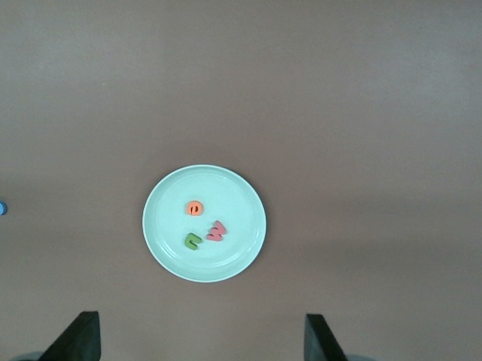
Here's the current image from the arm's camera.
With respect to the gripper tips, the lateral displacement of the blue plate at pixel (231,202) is 1.9 cm right.
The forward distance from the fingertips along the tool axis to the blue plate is 40.6 cm.
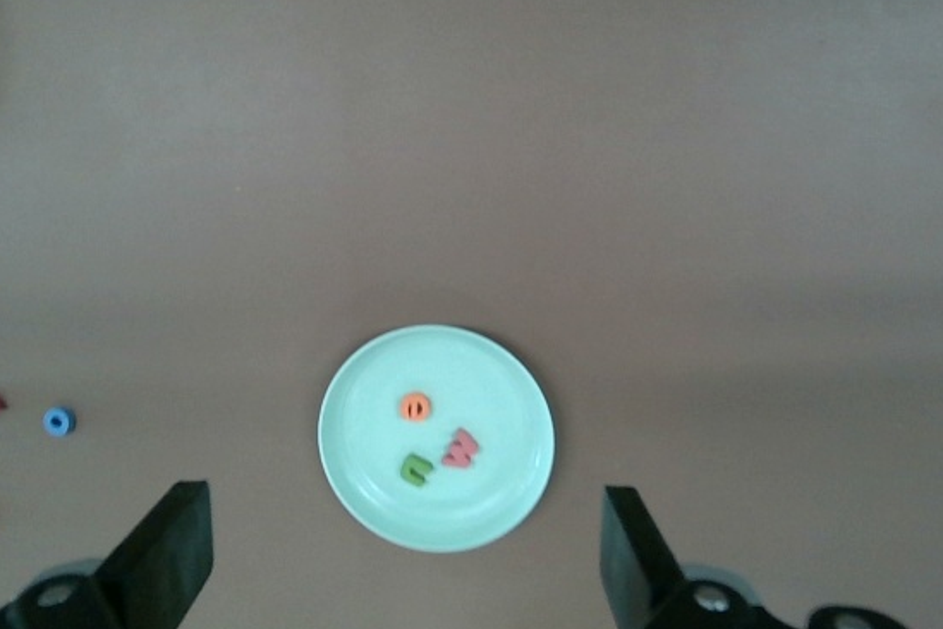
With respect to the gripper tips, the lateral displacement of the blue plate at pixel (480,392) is 3.5 cm right.
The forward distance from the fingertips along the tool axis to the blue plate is 39.0 cm.
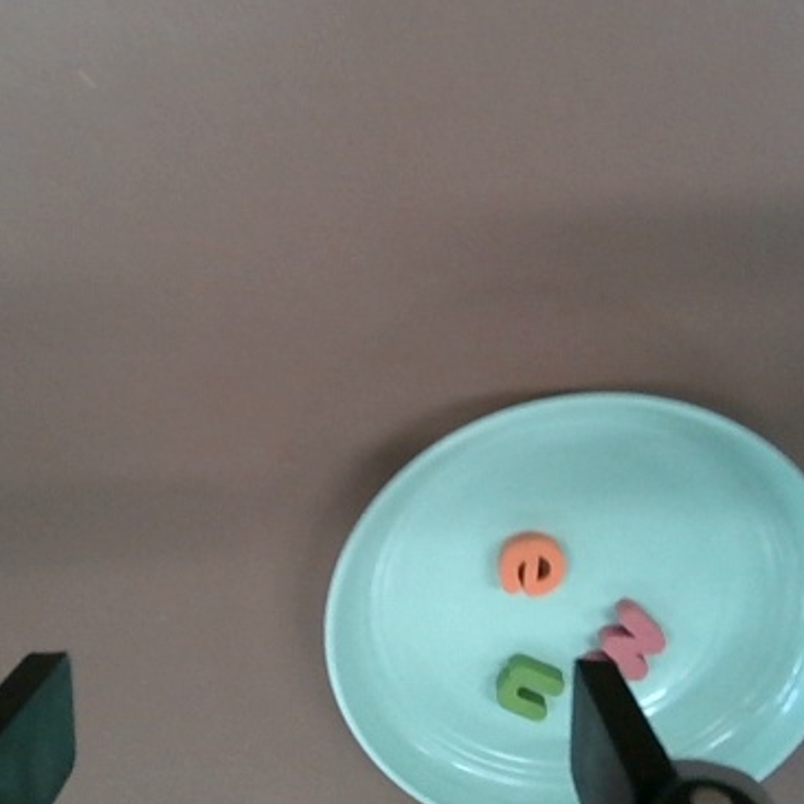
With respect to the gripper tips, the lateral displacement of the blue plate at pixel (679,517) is 12.5 cm right.
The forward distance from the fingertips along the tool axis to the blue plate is 16.0 cm.
